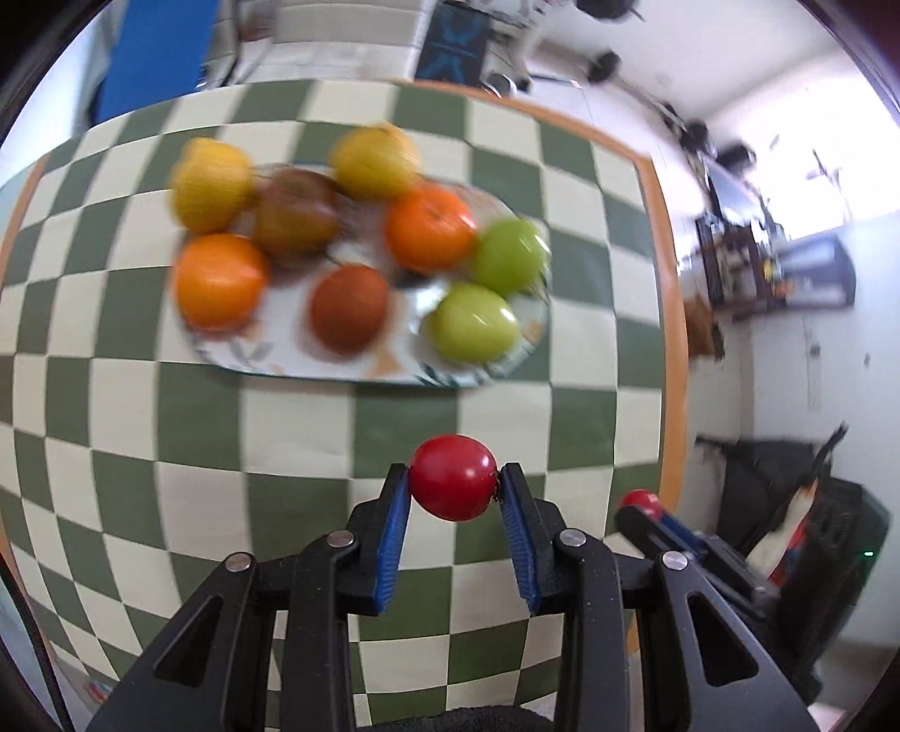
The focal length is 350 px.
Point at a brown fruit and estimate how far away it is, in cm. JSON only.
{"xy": [348, 306], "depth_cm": 18.3}
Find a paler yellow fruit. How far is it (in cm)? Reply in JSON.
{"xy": [376, 161], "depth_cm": 17.4}
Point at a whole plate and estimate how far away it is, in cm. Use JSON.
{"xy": [276, 344], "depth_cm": 21.2}
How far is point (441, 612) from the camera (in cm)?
25.0
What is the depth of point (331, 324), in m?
0.185
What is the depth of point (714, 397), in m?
1.462
